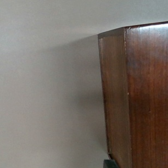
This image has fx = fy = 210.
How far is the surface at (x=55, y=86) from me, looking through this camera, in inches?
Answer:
about 22.9 in
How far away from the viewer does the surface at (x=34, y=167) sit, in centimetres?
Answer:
about 61.2 cm
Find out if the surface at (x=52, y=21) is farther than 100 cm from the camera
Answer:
nope
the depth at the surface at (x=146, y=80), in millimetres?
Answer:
about 386 mm
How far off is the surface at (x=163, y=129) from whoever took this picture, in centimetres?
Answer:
about 40.7 cm
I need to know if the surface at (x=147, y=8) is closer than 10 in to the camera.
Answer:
nope
